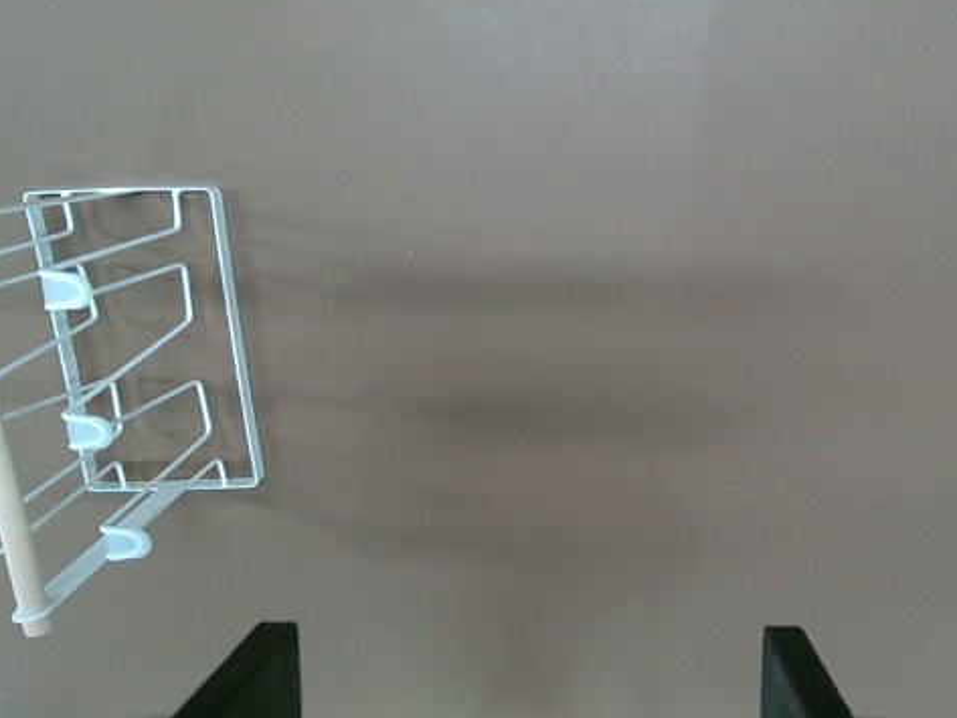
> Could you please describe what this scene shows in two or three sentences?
A white wire rack with a pale rod-like handle is at the left, partly cut off by the edge of the photo. The rest of the surface is mostly empty, with soft, blurry shadows across it.
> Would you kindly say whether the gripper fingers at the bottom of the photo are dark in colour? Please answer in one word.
Yes
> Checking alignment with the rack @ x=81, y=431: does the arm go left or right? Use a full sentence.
In this image, the rack @ x=81, y=431 sits on the gripper's left.
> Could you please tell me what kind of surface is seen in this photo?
A plain, greyish-brown surface
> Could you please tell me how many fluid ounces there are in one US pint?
16 US fluid ounces
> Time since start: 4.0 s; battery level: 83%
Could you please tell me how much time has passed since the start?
4.0 seconds have passed since the start.
